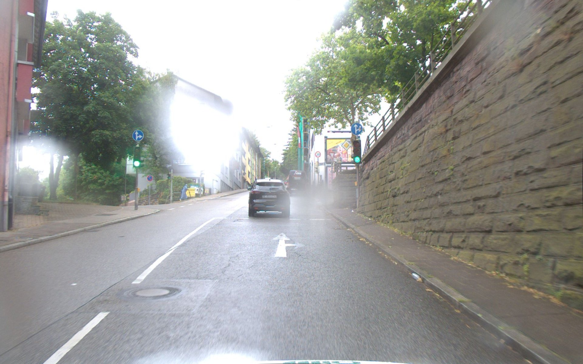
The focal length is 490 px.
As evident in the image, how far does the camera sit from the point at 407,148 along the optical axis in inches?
603

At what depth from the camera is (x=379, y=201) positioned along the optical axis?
18.3 metres

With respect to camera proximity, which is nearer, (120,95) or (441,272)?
(441,272)

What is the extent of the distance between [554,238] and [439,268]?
2294mm

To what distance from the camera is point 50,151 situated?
112 ft

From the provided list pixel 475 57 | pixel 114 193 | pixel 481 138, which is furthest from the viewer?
pixel 114 193

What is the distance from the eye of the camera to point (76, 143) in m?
33.5

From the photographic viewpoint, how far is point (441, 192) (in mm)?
11144

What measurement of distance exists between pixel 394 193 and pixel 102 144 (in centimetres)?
2677

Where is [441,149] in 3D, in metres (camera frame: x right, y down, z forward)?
(3.50, -0.68, 11.77)

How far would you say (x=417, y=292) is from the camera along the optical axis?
7134mm

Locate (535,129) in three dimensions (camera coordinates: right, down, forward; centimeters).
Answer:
(358, -70, 733)

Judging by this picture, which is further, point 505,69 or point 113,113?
point 113,113

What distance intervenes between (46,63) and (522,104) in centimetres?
3018

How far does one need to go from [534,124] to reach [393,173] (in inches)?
369

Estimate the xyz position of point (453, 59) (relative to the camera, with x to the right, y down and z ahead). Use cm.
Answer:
(370, -268, 1154)

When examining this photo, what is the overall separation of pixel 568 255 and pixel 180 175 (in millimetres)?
54007

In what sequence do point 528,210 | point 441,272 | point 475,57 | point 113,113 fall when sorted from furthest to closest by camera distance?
1. point 113,113
2. point 475,57
3. point 441,272
4. point 528,210

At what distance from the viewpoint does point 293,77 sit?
29584mm

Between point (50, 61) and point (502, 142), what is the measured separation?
27.8m

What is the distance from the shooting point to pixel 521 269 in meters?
7.09

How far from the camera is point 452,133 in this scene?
11175 mm

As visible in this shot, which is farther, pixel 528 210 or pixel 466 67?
pixel 466 67
